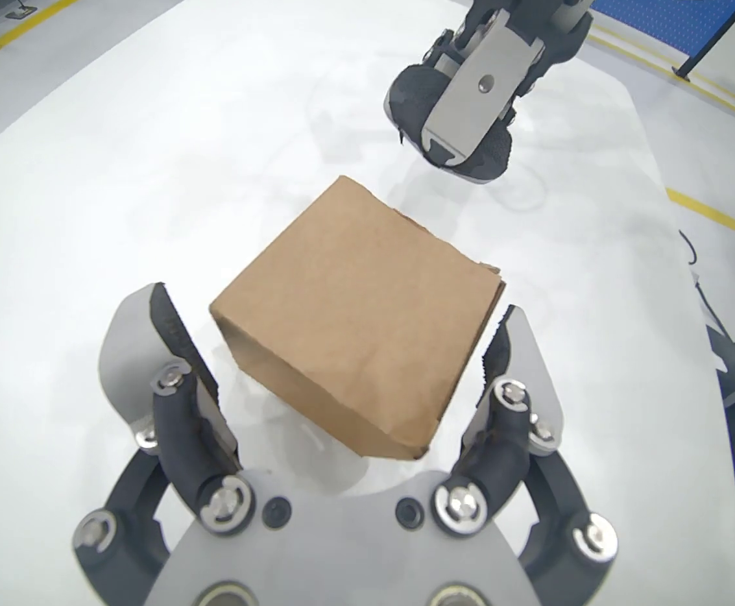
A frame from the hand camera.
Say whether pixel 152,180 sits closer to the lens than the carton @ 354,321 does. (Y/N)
N
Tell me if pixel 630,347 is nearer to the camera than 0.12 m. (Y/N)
N
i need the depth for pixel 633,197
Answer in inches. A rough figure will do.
13 in
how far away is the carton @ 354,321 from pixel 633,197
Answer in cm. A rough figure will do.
39 cm
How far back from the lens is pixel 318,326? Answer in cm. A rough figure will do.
10 cm
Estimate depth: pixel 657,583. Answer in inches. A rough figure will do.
7 in
